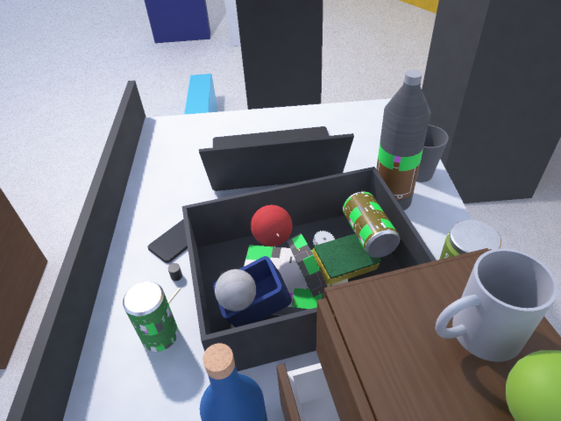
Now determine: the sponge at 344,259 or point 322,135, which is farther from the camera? Point 322,135.
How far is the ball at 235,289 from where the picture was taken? 27.3 inches.
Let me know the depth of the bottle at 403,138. 33.9 inches.
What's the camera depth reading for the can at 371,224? 31.3 inches.
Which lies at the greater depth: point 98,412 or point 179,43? Point 179,43.
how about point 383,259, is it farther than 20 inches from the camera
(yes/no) Yes.
